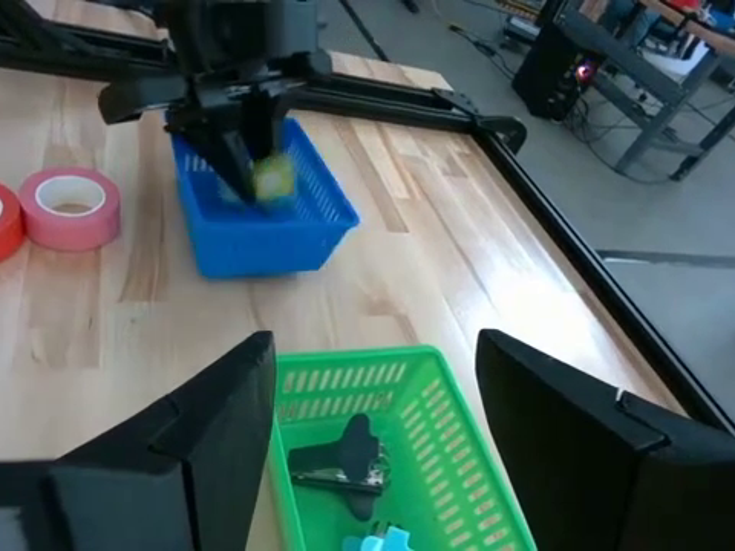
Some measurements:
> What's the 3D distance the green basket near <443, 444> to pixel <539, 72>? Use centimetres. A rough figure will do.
376
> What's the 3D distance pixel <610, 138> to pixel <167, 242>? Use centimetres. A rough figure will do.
380
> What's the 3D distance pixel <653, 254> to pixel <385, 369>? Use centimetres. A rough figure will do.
277
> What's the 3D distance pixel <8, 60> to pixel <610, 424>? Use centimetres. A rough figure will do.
55
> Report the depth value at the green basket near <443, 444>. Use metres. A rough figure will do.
0.29
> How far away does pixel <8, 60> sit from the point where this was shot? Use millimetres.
429
